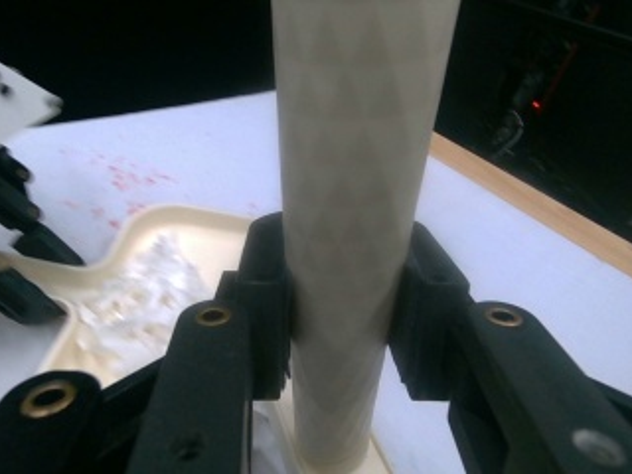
The distance between the lens and the pale brush handle @ (356, 198) is 7 centimeters.
Measured from the camera, the closer of the point at (615, 366) and the point at (550, 295) is the point at (615, 366).
Of the point at (441, 295) and the point at (561, 119), the more distant from the viewpoint is the point at (561, 119).
